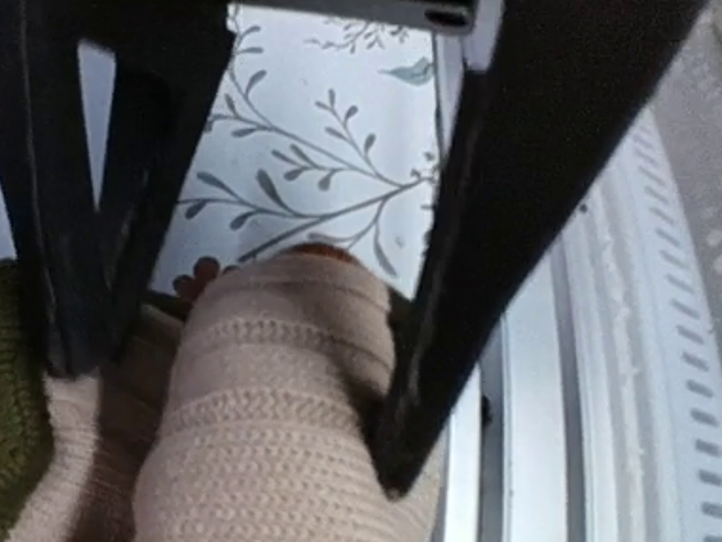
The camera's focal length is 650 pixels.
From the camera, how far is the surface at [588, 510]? Around 16 centimeters.
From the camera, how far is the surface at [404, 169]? Around 19 centimeters.
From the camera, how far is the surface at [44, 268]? Around 9 centimeters.
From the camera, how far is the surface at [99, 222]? Around 11 centimeters.
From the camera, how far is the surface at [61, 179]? Around 9 centimeters.
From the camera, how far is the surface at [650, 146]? Around 28 centimeters.
